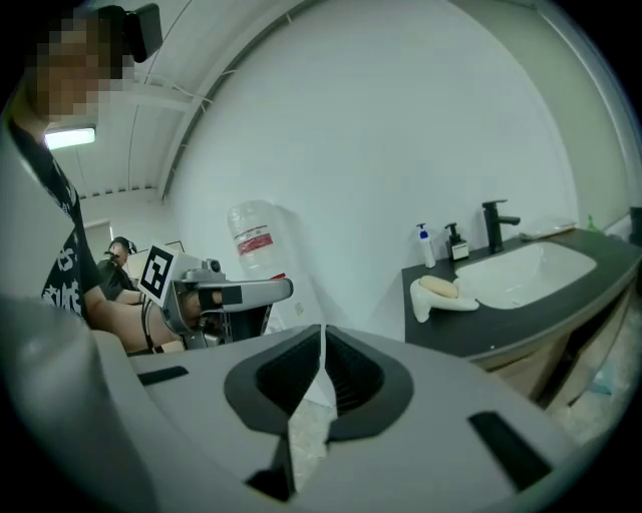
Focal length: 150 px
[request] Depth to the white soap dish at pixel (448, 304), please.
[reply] about 24.4 centimetres
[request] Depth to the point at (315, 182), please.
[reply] about 68.8 centimetres
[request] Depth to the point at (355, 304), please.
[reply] about 75.0 centimetres
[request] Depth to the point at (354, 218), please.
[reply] about 65.3 centimetres
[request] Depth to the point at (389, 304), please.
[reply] about 67.4 centimetres
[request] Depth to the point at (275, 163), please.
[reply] about 75.3 centimetres
